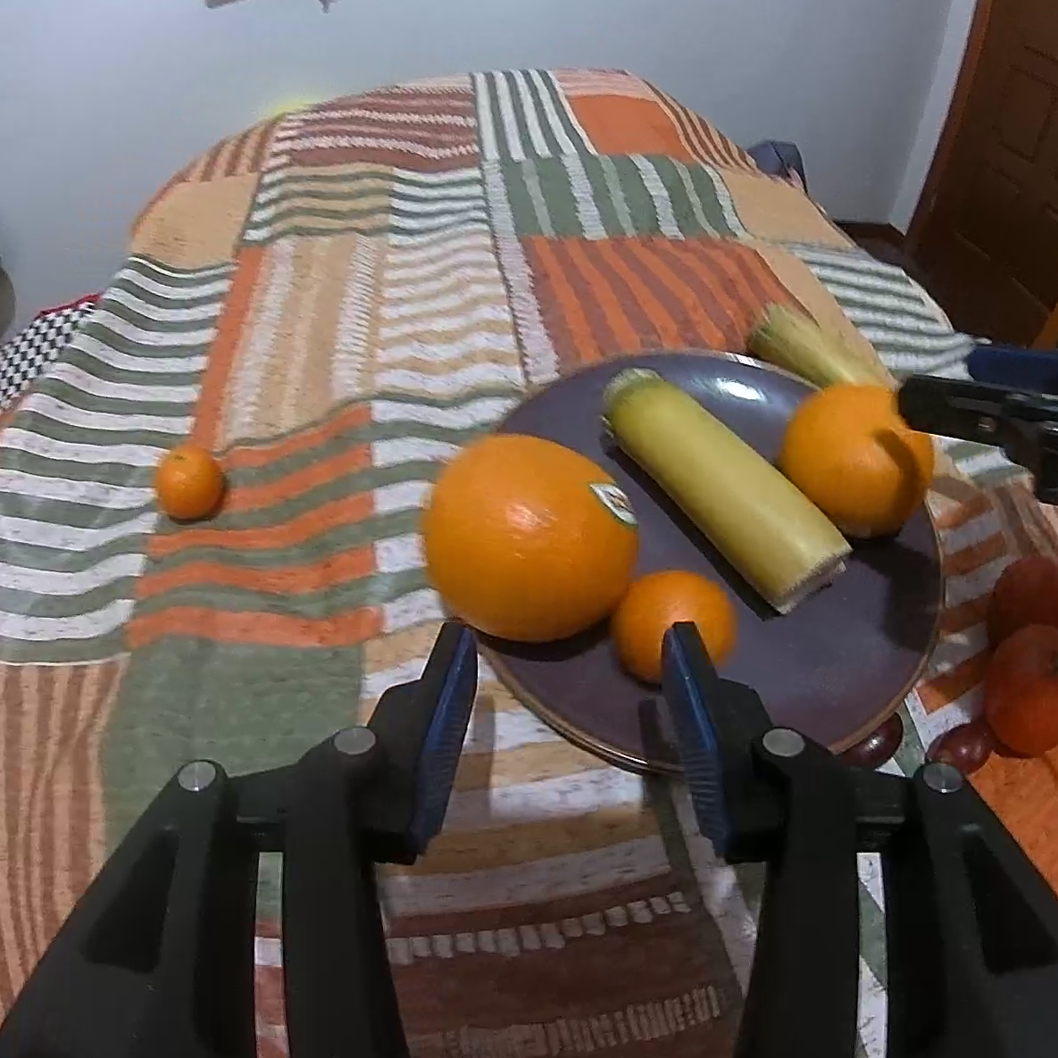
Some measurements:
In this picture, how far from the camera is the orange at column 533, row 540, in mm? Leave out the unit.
145
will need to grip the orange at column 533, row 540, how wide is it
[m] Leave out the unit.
0.063
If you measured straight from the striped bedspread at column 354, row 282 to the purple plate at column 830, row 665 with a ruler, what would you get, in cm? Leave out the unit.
33.2
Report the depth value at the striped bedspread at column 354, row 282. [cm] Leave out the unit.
31.0
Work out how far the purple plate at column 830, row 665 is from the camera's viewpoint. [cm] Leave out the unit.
17.4
